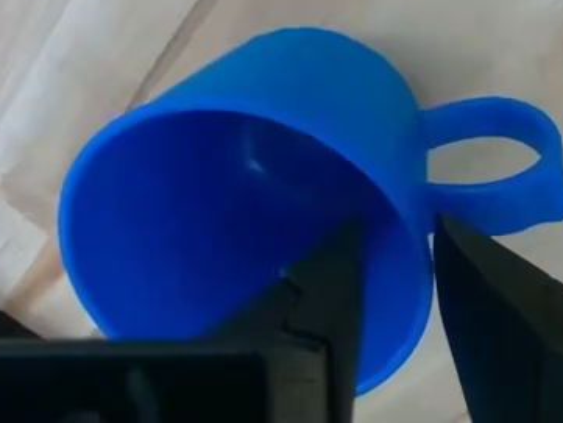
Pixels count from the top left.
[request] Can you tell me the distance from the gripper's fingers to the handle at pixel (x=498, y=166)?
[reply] Looks like 88 mm.
